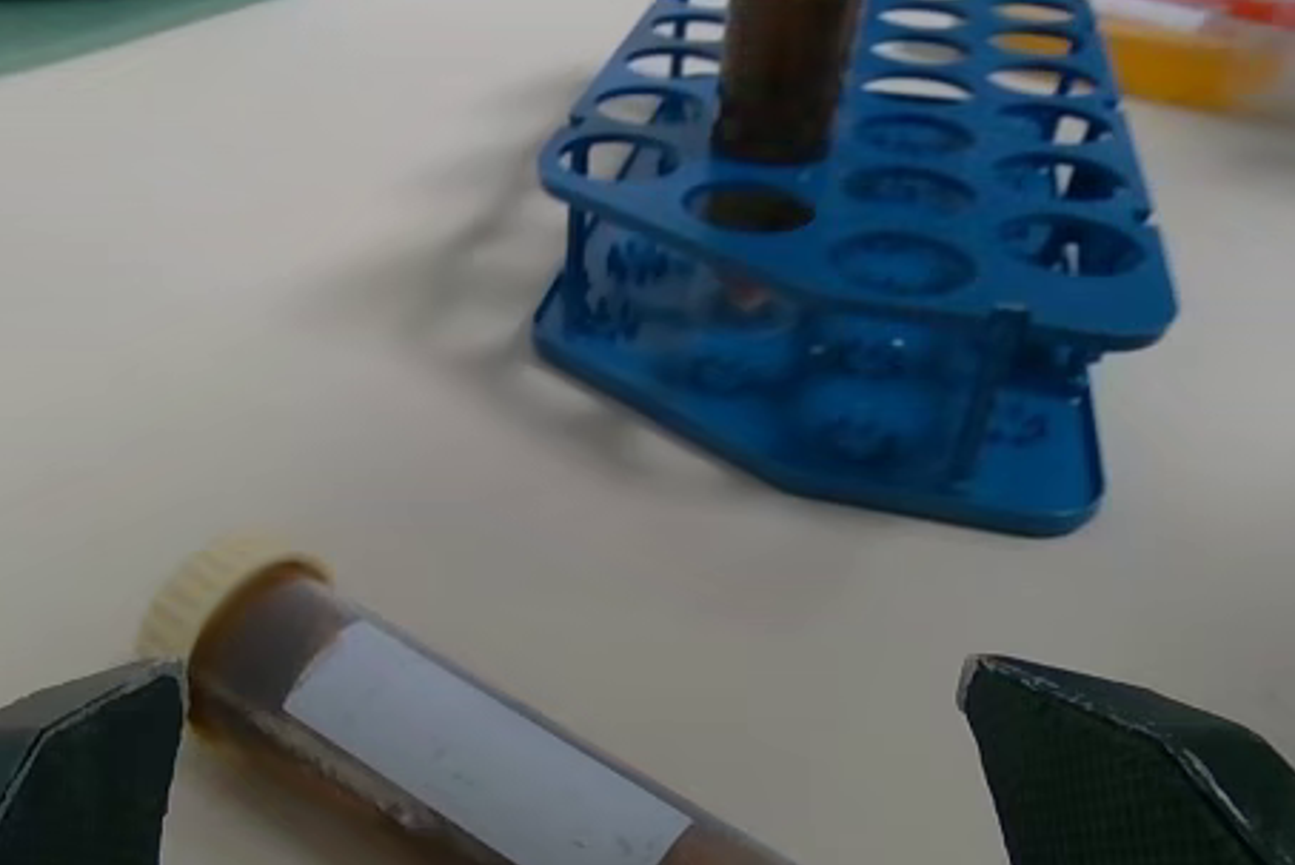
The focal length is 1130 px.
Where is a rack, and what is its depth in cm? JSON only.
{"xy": [862, 226], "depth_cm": 23.1}
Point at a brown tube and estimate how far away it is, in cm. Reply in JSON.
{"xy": [520, 826], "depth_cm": 14.5}
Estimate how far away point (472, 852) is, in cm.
15.0
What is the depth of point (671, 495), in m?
0.24
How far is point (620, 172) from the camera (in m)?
0.28
